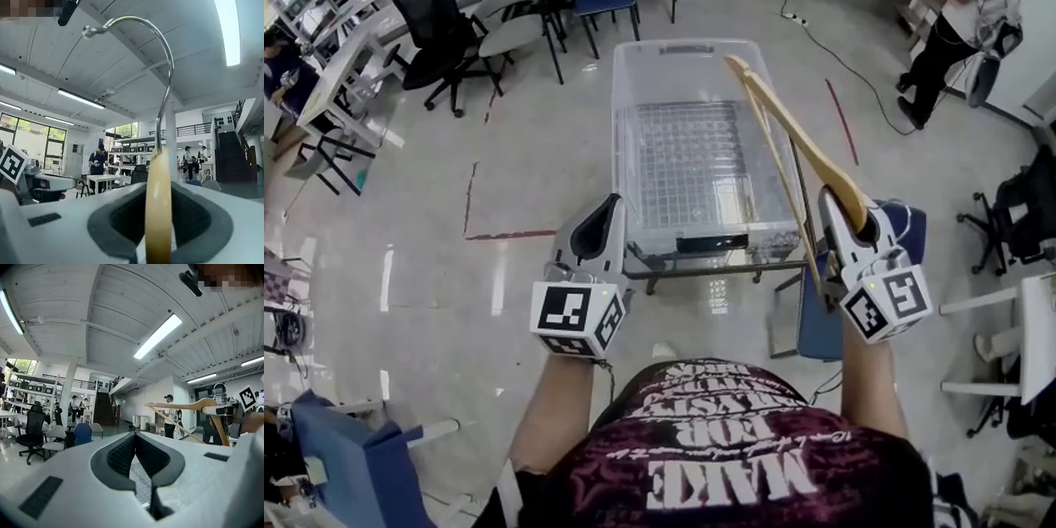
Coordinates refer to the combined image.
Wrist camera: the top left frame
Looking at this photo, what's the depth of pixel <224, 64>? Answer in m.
The camera is 1.29 meters from pixel <224, 64>.

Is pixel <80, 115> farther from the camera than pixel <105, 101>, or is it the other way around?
Probably pixel <80, 115>.

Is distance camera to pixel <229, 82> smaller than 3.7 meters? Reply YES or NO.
YES.

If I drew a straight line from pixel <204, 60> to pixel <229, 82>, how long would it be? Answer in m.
Best guess: 0.94 meters.

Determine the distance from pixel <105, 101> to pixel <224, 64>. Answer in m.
My estimate is 3.11 meters.

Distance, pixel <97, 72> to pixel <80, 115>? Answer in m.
Somewhere around 2.85 meters.

